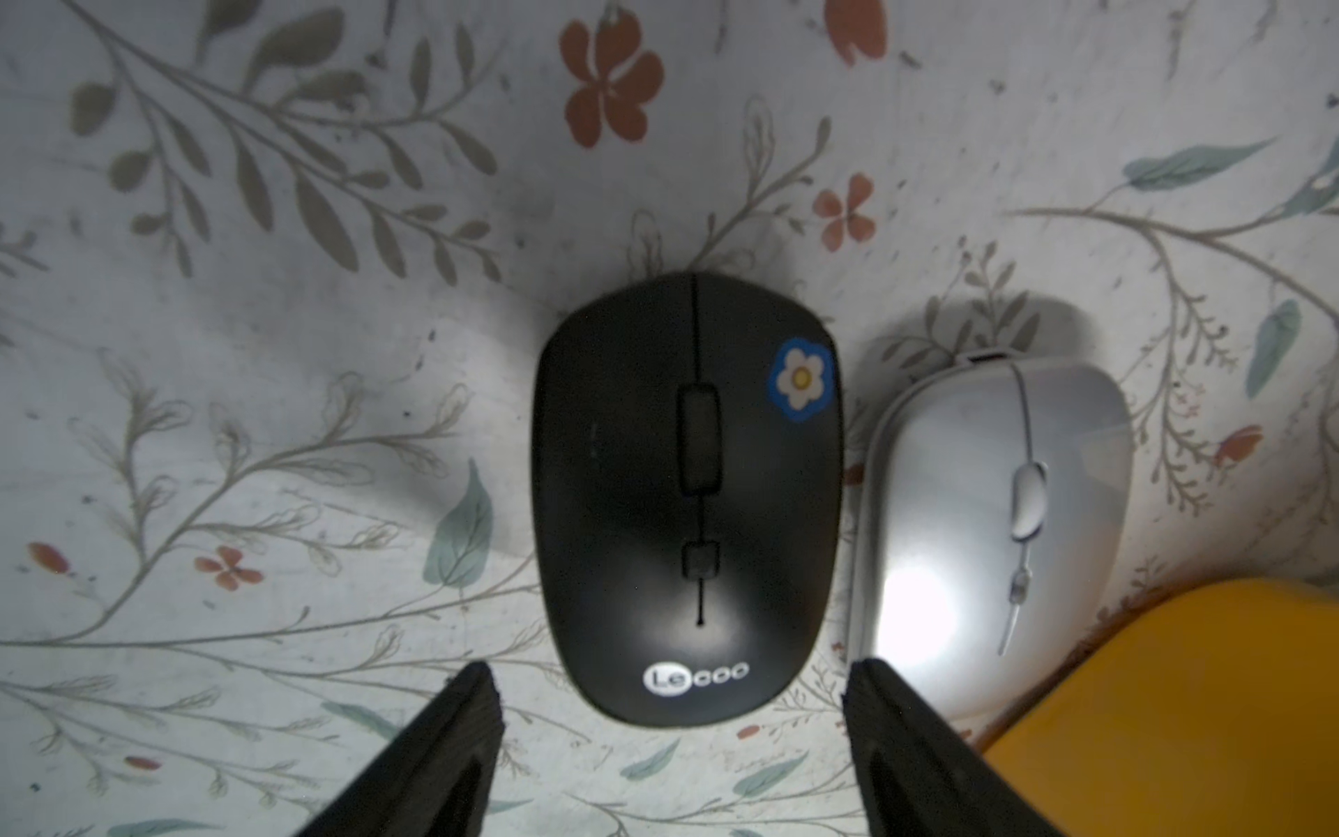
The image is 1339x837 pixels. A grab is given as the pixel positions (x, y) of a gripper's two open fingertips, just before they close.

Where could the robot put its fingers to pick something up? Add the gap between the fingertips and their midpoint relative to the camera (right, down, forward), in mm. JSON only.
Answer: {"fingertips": [[524, 594], [879, 352]], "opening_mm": 89, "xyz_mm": [4, 13, 98]}

